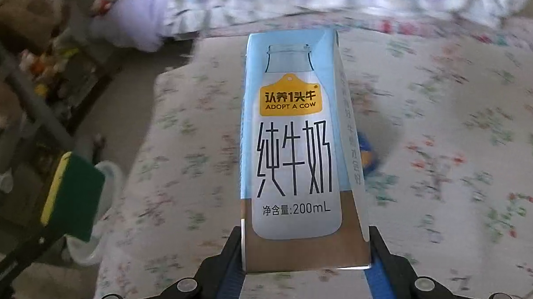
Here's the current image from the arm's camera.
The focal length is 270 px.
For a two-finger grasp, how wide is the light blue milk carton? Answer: approximately 4.8 cm
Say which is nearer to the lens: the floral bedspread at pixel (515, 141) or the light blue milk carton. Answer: the light blue milk carton
